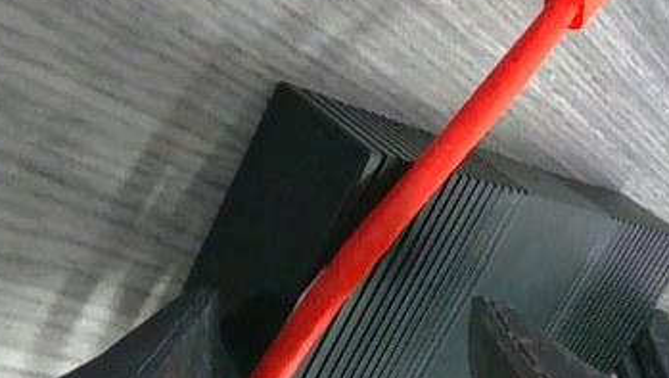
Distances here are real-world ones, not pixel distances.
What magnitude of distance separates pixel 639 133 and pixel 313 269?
0.137m

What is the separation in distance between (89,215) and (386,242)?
2.00 inches

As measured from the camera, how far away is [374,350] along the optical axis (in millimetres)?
159

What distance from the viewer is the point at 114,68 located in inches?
5.17

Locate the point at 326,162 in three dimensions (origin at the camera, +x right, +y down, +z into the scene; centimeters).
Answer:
(-0.1, -0.5, 14.1)

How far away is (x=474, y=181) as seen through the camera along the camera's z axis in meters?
0.155

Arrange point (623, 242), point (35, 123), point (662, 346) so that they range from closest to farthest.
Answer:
point (35, 123) → point (623, 242) → point (662, 346)

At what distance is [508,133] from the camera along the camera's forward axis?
20.1 centimetres

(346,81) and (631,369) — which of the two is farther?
(631,369)

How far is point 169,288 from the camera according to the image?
0.161 m

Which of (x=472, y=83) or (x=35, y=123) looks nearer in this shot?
(x=35, y=123)

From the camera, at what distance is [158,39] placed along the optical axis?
0.134 meters

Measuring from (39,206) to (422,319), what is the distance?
7.6 cm

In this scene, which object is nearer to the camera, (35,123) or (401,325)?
(35,123)

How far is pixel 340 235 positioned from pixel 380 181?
1.1cm

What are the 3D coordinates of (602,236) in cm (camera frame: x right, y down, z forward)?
(6.5, 1.1, 19.7)

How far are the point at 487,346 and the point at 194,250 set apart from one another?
0.210 ft

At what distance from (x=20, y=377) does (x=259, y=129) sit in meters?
0.062

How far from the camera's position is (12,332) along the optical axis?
14.5cm

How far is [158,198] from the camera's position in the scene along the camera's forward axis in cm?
14.9

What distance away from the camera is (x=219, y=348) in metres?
0.151

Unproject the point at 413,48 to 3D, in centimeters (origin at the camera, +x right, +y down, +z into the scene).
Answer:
(1.6, -2.8, 16.8)

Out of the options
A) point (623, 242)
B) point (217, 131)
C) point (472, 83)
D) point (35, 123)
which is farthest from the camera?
point (623, 242)
